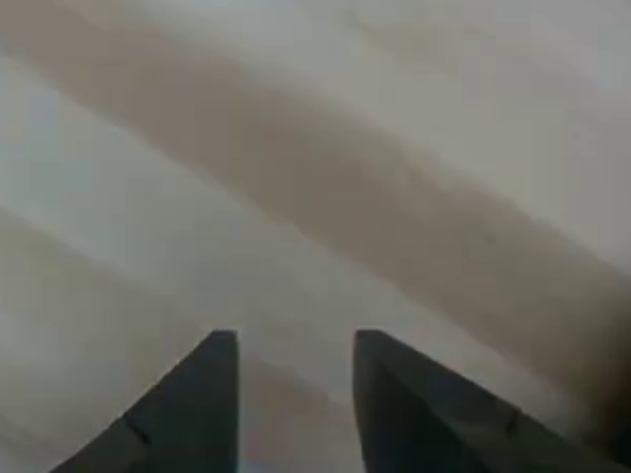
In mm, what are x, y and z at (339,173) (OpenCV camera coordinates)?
(7, -21, 226)

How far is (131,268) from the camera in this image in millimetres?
226

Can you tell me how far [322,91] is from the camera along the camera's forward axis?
0.221m

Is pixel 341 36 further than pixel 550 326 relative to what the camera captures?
No

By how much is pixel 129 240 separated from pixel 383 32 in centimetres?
10.7

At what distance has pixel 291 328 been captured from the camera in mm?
234

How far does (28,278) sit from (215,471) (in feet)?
0.591

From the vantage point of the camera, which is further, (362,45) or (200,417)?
(362,45)

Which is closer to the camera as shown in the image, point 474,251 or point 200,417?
point 200,417

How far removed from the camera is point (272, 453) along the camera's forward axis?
24.2 centimetres

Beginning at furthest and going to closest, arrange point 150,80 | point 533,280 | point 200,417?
point 533,280
point 150,80
point 200,417

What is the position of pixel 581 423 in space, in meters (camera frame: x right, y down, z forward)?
(0.091, 0.065, 0.248)

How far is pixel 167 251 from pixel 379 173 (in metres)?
0.075

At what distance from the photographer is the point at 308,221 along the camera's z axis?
0.228m

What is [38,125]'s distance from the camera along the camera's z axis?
21.6cm

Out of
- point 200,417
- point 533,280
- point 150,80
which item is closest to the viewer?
point 200,417

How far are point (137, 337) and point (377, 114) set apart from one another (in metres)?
0.110

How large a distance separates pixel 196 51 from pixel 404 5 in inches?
2.64

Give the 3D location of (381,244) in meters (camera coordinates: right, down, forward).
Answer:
(0.021, 0.003, 0.232)

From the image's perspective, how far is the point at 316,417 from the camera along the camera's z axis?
0.790 ft

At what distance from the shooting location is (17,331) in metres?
0.227

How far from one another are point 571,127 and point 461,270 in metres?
0.057

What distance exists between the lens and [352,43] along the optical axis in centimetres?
21.9
